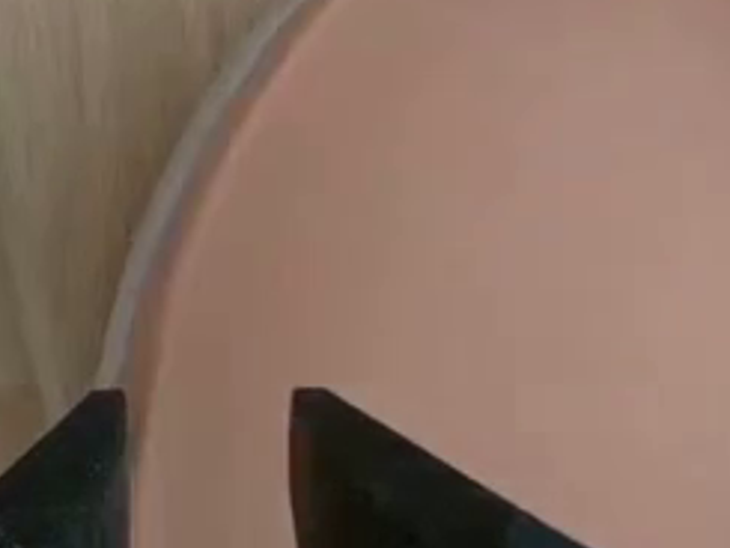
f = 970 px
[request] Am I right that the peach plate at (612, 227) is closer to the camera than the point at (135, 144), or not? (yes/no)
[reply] no
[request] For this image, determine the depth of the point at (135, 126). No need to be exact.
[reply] 7 inches
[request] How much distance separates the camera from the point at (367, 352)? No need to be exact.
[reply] 7 inches
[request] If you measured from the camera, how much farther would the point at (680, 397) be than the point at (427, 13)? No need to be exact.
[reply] 2 inches
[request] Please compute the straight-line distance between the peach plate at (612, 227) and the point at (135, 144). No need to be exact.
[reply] 4 inches
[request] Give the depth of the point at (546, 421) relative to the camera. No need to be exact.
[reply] 8 inches
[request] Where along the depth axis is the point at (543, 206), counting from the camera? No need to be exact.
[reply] 7 inches
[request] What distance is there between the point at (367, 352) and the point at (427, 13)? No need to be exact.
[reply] 2 inches
